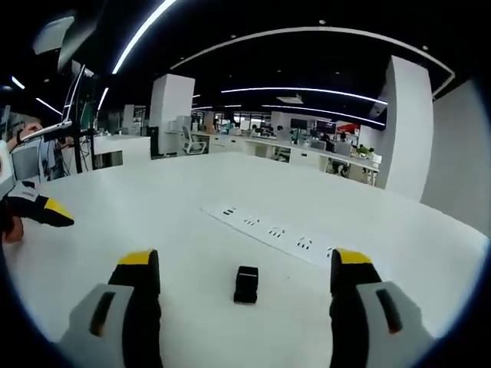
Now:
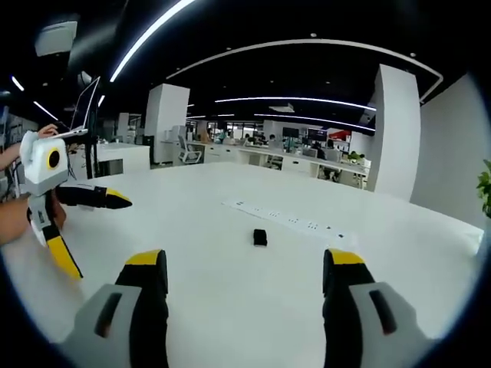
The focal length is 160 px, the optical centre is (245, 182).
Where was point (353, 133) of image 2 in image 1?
[362, 126]
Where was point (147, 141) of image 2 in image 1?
[151, 132]
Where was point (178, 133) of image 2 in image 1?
[182, 124]
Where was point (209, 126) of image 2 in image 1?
[216, 117]
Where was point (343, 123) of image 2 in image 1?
[352, 116]
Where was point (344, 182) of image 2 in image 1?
[353, 177]
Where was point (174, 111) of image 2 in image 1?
[179, 102]
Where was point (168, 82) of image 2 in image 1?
[172, 72]
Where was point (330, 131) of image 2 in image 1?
[338, 124]
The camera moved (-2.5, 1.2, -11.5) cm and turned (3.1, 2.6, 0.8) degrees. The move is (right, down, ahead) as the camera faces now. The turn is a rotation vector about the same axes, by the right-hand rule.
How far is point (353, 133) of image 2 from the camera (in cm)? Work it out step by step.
Same point in image 1: (362, 126)
Lens distortion: too large to triangulate
Depth by eye: about 433.3 cm
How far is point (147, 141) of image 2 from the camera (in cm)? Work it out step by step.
Same point in image 1: (151, 132)
Lens distortion: too large to triangulate
Depth by eye: about 405.0 cm
